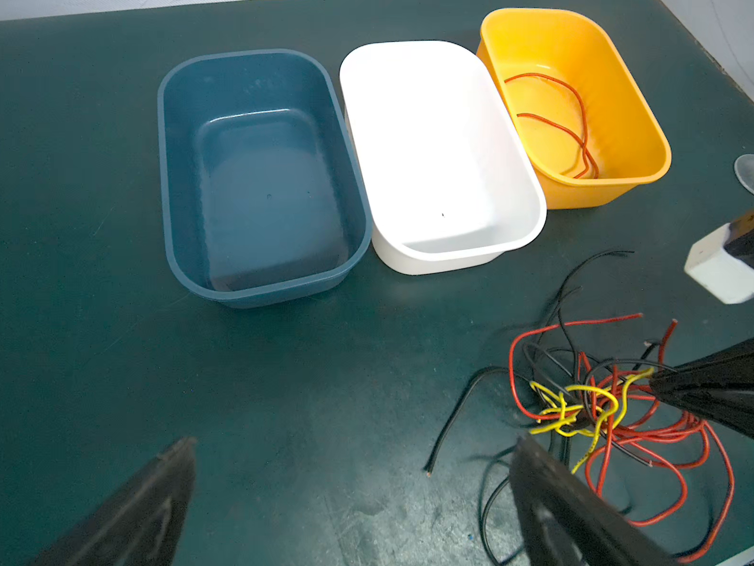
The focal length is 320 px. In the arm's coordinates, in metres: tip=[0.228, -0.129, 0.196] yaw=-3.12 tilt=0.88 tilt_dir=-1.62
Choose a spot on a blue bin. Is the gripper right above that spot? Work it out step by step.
Blue bin: at (265, 204)
Where the gripper would land: (327, 437)
Gap right in the picture ≈ -0.069 m
Gap up in the picture ≈ 0.208 m
Picture right, in the arm's axes = (cos(yaw), sin(yaw)) = (cos(-3.12), sin(-3.12)) = (-1.000, -0.022)
Picture up, in the arm's axes = (-sin(yaw), cos(yaw)) = (0.022, -1.000)
Move = gap right * picture right + gap up * picture up = -0.069 * (-1.000, -0.022) + 0.208 * (0.022, -1.000) = (0.074, -0.206) m
Target = tip + move = (0.228, -0.129) + (0.074, -0.206) = (0.302, -0.335) m
Distance to move = sqrt(0.074^2 + (-0.206)^2) = 0.219 m
Lined up (within 0.02 m)? 0.219 >= 0.02, so no
